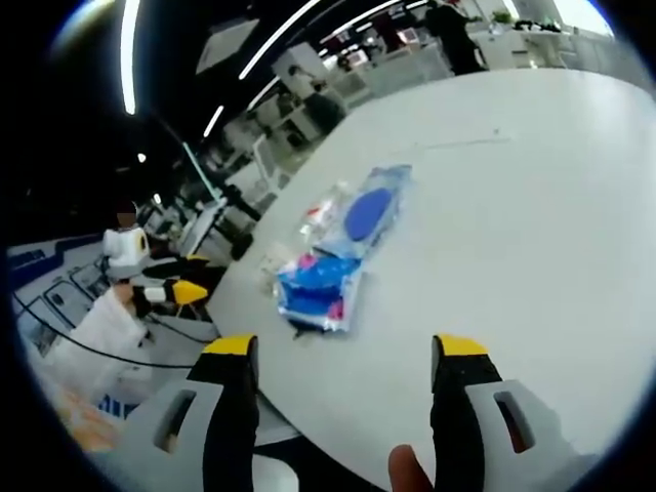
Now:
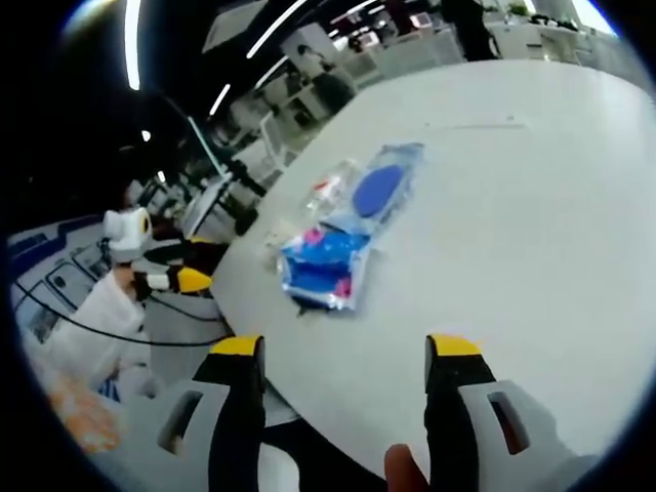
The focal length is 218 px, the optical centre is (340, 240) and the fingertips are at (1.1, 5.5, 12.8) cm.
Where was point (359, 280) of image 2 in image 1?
[351, 303]
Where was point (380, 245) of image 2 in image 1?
[371, 268]
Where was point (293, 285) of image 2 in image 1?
[289, 308]
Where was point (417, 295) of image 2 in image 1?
[407, 314]
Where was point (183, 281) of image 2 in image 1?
[179, 293]
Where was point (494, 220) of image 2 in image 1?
[481, 236]
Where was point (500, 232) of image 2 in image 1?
[488, 247]
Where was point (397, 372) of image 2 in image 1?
[389, 389]
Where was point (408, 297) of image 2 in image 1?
[399, 317]
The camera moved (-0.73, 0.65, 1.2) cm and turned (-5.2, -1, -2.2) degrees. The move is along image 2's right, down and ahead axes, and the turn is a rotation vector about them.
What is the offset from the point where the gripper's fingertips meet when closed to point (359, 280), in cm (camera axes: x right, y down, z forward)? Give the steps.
Match in image 1: (351, 303)
Lens distortion: small
Corrected for the turn = (351, 303) rotated by (5.2, 1, 2.2) degrees = (353, 283)
Shift in x = 353 - 359 = -6 px, too small to triangulate
Estimated depth ≈ 26.1 cm
Right of the camera ≈ 2.4 cm
Down from the camera ≈ 4.9 cm
From the fingertips = (right, down, depth) - fingertips = (2.4, 4.9, 26.1) - (1.1, 5.5, 12.8) = (1.3, -0.6, 13.3) cm
If I closed now, would that point be between the fingertips? no
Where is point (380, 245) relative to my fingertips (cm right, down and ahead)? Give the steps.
Match in image 1: (371, 268)
Lens distortion: small
Corrected for the turn = (371, 268) rotated by (5.2, 1, 2.2) degrees = (374, 249)
Shift in x = 374 - 380 = -6 px, too small to triangulate
Estimated depth ≈ 30.9 cm
Right of the camera ≈ 5.8 cm
Down from the camera ≈ 0.8 cm
From the fingertips = (right, down, depth) - fingertips = (5.8, 0.8, 30.9) - (1.1, 5.5, 12.8) = (4.7, -4.7, 18.1) cm
If I closed now, would that point be between the fingertips? no
